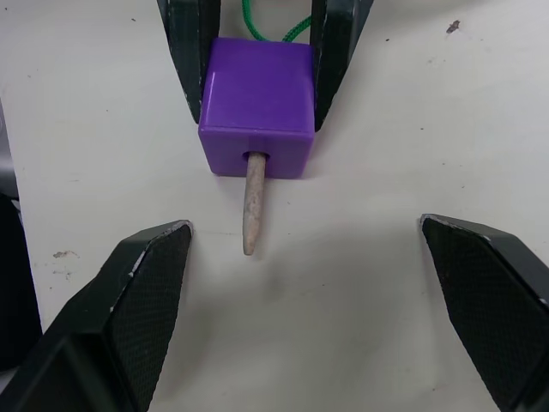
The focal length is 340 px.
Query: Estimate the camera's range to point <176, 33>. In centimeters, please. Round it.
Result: 8 centimetres
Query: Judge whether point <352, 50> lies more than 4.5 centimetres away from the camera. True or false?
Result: true
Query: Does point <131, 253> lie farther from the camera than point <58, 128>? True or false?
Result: false
